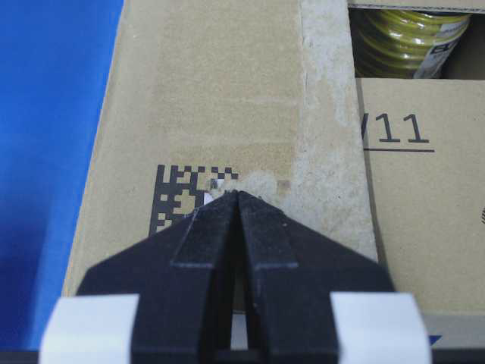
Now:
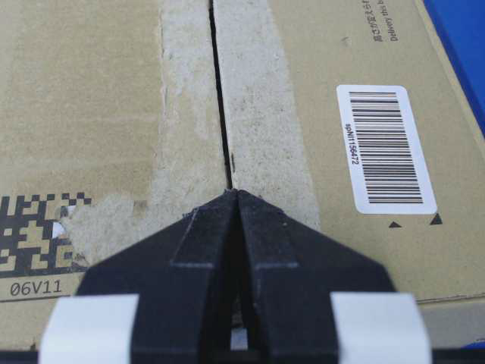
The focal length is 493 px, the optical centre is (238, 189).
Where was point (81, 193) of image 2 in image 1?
[228, 168]
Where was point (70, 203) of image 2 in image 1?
[219, 176]
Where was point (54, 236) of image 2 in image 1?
[206, 204]
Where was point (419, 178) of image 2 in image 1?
out of view
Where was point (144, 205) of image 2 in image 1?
[287, 185]
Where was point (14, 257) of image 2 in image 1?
[169, 221]
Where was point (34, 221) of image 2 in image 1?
[187, 190]
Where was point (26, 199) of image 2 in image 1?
[179, 169]
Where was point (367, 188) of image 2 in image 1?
out of view
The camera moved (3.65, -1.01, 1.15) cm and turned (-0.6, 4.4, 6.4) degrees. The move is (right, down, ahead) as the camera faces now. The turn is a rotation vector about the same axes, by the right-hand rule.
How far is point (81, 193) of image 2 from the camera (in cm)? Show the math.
Match in image 1: (228, 168)
Lens distortion: small
With the camera's turn undone = (228, 168) rotated by (0.6, -4.4, -6.4) degrees = (187, 166)
Disparity in x = 187 - 81 = 106 px
Pixels from centre = 187 - 238 = -51 px
Depth = (focal length × move right - pixels from centre × move ahead) / disparity = (493 × 3.65 - (-51) × 1.15) / 106 = (1799.45 - (-58.65)) / 106 = 1858.1 / 106 = 17.5 cm
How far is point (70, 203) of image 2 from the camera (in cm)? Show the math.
Match in image 1: (219, 176)
Lens distortion: small
With the camera's turn undone = (219, 176) rotated by (0.6, -4.4, -6.4) degrees = (179, 175)
Disparity in x = 179 - 70 = 109 px
Pixels from centre = 179 - 238 = -59 px
Depth = (focal length × move right - pixels from centre × move ahead) / disparity = (493 × 3.65 - (-59) × 1.15) / 109 = (1799.45 - (-67.85)) / 109 = 1867.3 / 109 = 17.1 cm
